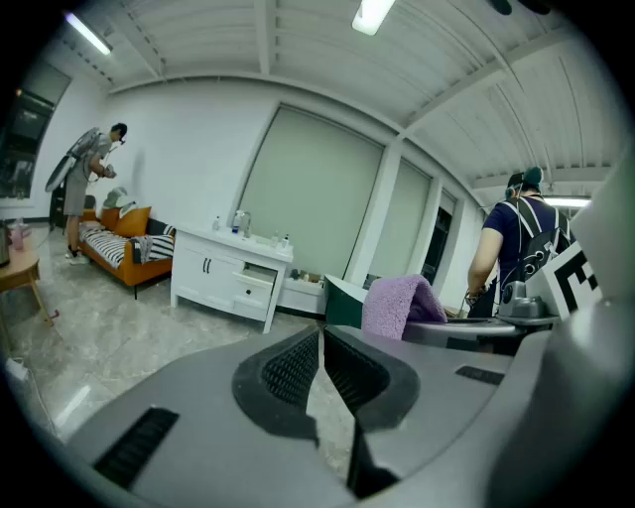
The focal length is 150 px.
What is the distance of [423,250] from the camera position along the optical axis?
2058 millimetres

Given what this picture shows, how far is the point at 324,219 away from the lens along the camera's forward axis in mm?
1861

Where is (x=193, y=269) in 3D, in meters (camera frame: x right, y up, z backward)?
(-1.039, -0.143, -1.025)

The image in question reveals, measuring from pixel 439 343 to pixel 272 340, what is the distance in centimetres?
11.5

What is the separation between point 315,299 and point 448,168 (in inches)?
116.51

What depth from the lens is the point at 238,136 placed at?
131.4 centimetres

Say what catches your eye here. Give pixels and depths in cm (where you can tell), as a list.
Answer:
- white sink cabinet (226, 273): 109.3 cm
- drawer (259, 283): 95.8 cm
- orange striped sofa (124, 243)
- person (84, 184)
- cloth (397, 303)

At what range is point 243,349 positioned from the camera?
0.064 metres

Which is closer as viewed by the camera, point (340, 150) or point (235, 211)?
point (235, 211)

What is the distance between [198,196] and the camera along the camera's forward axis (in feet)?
4.358

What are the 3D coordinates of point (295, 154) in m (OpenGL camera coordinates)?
(-0.300, 1.202, -1.639)

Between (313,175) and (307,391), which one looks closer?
(307,391)

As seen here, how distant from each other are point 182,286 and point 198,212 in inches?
31.92

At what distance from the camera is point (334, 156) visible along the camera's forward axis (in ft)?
5.726

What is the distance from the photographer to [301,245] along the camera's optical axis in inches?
72.76

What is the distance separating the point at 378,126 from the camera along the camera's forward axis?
5.371ft

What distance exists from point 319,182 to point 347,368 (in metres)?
1.934

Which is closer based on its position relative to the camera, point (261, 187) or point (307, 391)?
point (307, 391)
